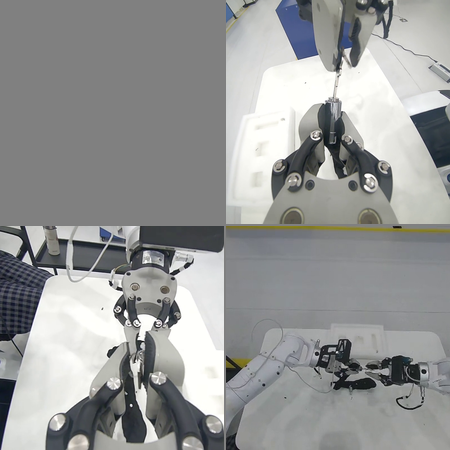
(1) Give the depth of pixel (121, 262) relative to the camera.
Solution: ~1.112 m
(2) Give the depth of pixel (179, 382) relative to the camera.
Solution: ~0.091 m
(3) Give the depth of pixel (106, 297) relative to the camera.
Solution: ~0.592 m
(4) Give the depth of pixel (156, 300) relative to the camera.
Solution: ~0.189 m
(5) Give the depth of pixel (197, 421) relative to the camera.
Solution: ~0.064 m
